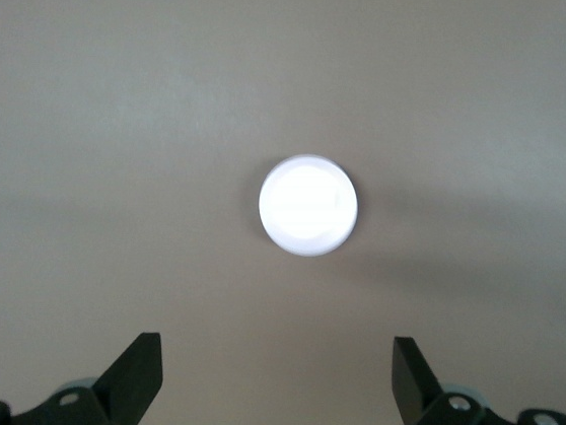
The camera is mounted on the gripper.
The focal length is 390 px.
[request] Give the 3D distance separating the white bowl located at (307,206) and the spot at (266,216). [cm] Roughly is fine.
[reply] 6 cm
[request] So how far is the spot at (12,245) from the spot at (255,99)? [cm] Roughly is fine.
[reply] 39 cm
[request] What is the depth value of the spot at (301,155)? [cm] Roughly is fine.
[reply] 52 cm
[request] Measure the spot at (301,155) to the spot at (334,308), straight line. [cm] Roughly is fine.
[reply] 22 cm
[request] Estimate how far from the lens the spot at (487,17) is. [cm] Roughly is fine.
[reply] 48 cm
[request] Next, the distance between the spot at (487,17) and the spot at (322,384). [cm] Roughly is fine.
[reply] 54 cm
